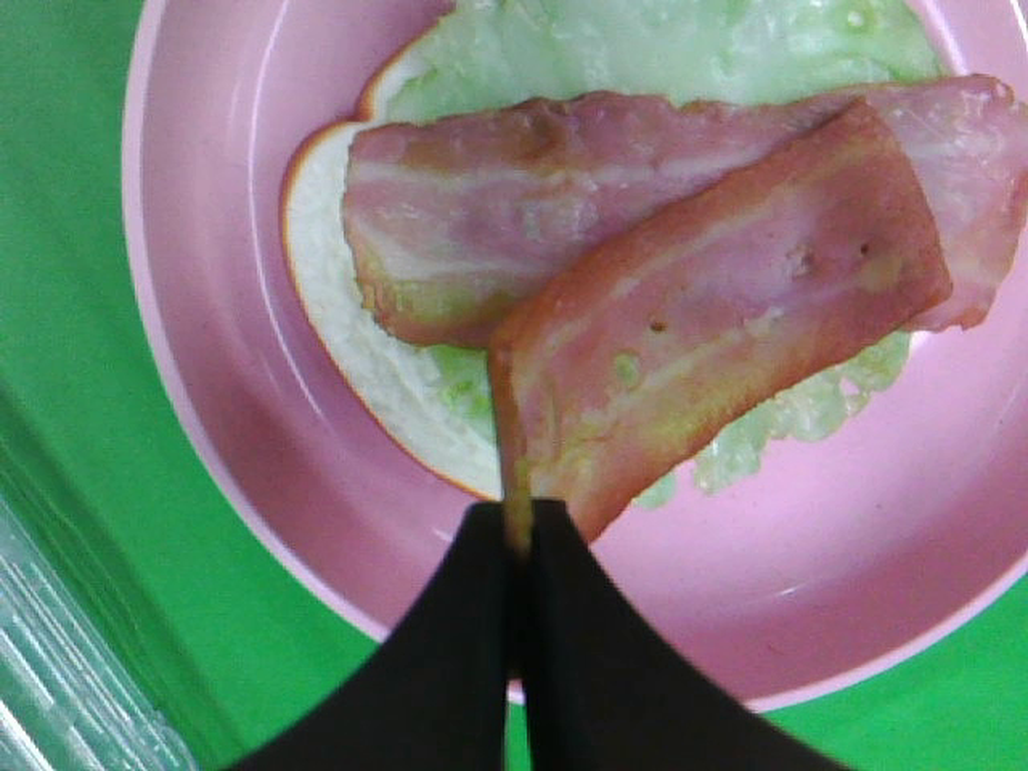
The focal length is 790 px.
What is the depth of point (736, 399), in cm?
14.5
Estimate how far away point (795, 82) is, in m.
0.155
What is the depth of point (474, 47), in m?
0.152
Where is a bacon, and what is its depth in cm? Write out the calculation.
Pixel: (758, 281)
Edge pixels: (633, 227), (754, 405)
Span in pixels = sqrt((754 - 633)**2 + (405 - 227)**2) = 215 px
Actual span ~ 3.9 cm
Depth = focal length * actual span / span in pixels = 790 * 3.9 / 215 = 14.3 cm
